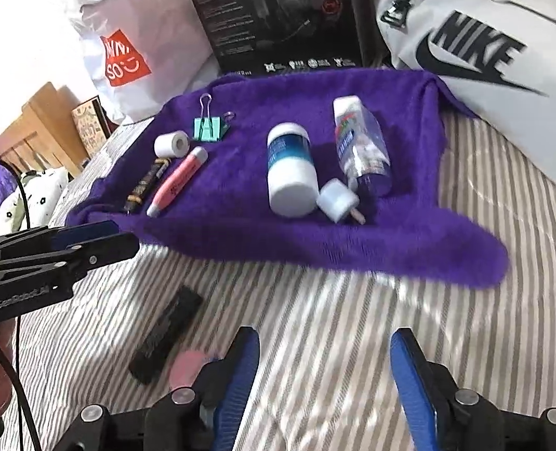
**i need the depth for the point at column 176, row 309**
Roughly 0.217 metres.

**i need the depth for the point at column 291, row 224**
Roughly 0.190 metres.

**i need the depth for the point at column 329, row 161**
Roughly 0.266 metres.

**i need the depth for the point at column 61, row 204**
Roughly 0.437 metres.

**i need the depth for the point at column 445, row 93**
Roughly 0.248 metres.

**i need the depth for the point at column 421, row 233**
Roughly 0.156 metres.

